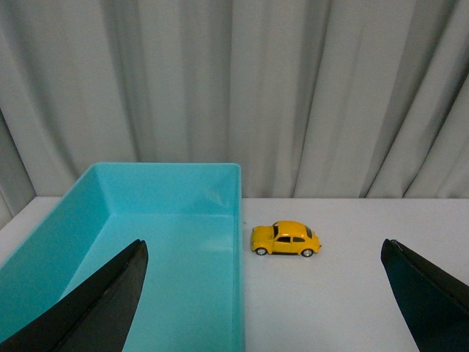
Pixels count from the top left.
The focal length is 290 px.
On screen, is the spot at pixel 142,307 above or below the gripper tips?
below

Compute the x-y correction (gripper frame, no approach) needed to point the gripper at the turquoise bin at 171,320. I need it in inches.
left 3.3 and down 9.7

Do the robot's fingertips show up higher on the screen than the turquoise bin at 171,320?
yep

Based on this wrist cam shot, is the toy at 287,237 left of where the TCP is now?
nope

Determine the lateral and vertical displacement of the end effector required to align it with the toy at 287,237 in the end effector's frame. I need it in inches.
right 2.7 and down 8.6

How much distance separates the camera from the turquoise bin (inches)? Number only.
13.6

